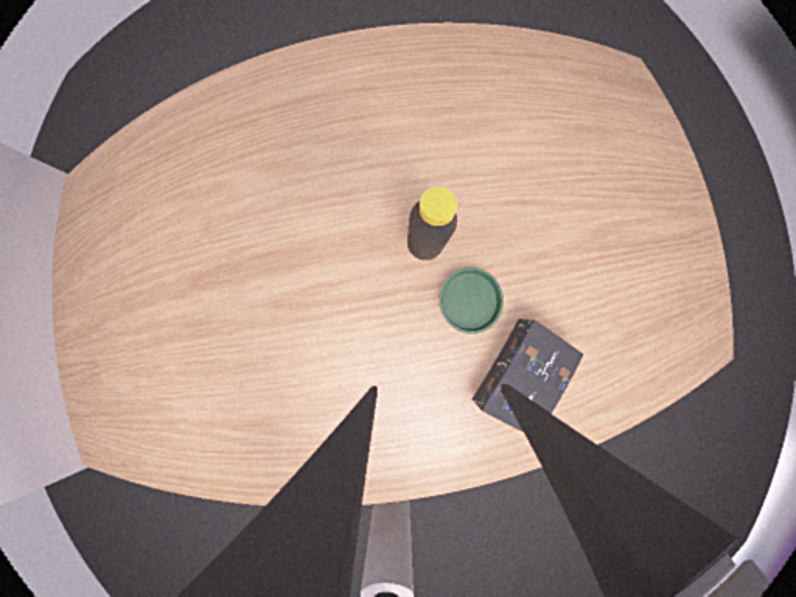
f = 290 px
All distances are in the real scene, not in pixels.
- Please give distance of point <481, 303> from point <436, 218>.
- 16.0 centimeters.
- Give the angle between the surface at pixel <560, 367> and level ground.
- 0°.
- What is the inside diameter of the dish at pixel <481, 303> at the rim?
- 7.2 centimeters.
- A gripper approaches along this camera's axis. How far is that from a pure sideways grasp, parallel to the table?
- 87°.
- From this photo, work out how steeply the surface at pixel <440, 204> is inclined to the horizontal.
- 0°.
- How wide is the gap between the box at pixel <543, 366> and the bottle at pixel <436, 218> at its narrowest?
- 12.9 centimeters.
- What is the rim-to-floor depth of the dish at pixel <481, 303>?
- 1.2 centimeters.
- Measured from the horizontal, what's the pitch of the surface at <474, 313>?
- 0°.
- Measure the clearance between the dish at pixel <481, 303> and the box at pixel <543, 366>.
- 2.7 centimeters.
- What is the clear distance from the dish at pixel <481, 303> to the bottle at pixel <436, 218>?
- 2.8 centimeters.
